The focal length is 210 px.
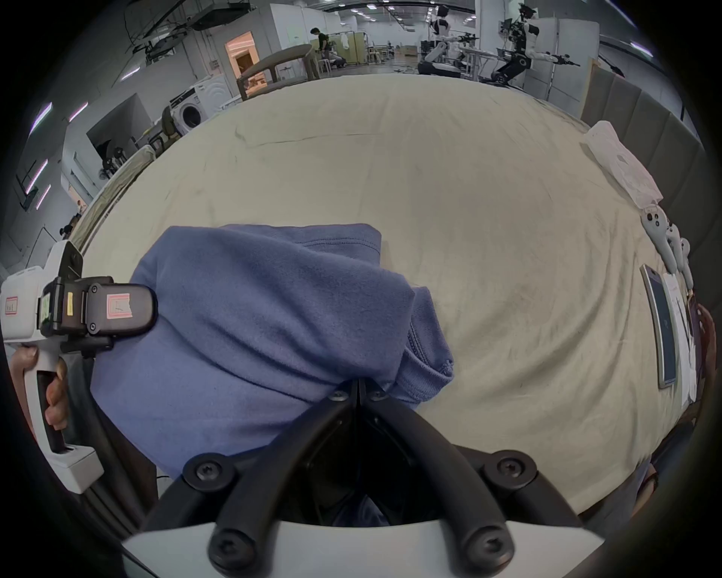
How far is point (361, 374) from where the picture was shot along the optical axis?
0.10 meters

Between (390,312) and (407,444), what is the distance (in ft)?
0.20

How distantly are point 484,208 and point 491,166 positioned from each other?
0.08 meters

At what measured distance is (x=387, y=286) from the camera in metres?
0.10

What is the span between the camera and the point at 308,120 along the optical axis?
279mm

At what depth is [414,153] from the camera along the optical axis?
0.19 meters

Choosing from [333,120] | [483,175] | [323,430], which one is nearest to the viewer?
[323,430]

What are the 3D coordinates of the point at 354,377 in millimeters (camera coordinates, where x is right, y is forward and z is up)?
(-3, 102, -44)

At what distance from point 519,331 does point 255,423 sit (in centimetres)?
16.4

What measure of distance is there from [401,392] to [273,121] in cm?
48.3

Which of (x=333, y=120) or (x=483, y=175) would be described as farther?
(x=333, y=120)

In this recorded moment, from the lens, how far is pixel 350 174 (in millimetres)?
183

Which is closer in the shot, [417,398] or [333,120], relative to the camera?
[417,398]

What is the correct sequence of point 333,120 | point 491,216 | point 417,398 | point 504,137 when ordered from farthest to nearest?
point 333,120, point 504,137, point 491,216, point 417,398

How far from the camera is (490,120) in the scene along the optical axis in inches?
9.71

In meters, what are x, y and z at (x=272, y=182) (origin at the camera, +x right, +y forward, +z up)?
(-0.093, 0.194, 0.112)

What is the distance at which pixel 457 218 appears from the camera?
0.15 metres

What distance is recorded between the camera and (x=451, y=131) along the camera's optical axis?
0.723 feet

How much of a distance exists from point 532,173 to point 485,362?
0.23 metres

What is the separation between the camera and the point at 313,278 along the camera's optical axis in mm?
108

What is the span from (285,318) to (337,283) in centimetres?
3.4

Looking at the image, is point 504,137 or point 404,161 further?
point 504,137

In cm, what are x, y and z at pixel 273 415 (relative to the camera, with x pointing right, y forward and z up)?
(-4.8, 9.9, -7.0)
